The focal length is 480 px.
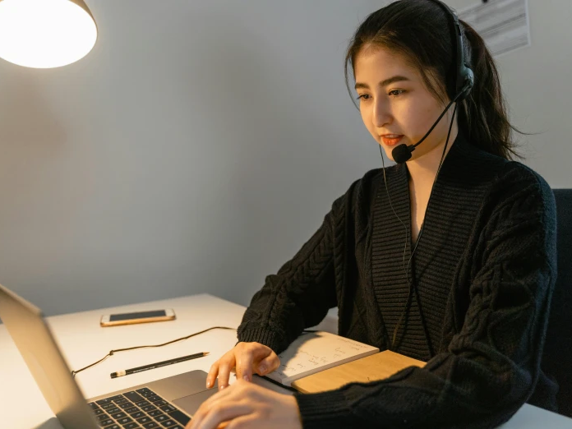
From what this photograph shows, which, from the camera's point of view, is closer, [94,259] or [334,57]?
[94,259]

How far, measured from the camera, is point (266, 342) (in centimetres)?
79

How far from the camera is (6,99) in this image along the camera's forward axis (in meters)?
1.13

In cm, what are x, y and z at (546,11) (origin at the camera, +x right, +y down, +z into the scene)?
(69, -54, 126)

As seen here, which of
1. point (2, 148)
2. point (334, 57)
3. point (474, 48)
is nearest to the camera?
point (474, 48)

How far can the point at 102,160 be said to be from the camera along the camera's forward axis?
1.25 metres

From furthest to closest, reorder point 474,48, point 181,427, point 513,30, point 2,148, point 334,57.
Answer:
point 334,57 > point 513,30 > point 2,148 > point 474,48 > point 181,427

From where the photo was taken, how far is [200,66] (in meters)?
1.38

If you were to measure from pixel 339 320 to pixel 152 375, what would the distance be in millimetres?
411

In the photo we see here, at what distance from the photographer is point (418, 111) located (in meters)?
0.78

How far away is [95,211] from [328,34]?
38.4 inches

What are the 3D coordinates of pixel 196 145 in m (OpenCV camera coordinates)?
(-0.26, -0.20, 1.38)

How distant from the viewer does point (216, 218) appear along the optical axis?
1.42 meters

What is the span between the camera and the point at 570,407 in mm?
778

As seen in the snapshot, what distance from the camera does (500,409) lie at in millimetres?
533

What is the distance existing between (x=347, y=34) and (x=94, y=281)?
1180 mm

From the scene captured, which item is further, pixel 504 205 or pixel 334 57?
pixel 334 57

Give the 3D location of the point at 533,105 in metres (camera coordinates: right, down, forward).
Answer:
(0.69, -0.30, 1.32)

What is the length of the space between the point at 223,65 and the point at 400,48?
2.48ft

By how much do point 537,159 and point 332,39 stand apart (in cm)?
78

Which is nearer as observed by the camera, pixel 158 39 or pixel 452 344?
pixel 452 344

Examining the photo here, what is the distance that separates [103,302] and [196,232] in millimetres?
314

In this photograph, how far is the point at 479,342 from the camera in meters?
0.58
